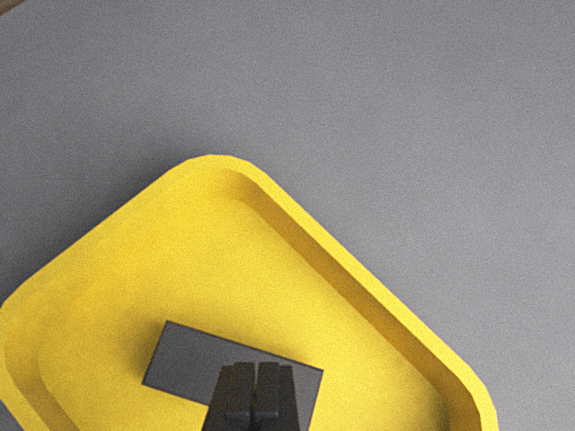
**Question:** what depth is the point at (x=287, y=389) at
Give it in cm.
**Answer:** Estimated at 14.0 cm.

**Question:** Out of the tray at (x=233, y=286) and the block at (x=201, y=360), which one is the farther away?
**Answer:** The more distant is the tray.

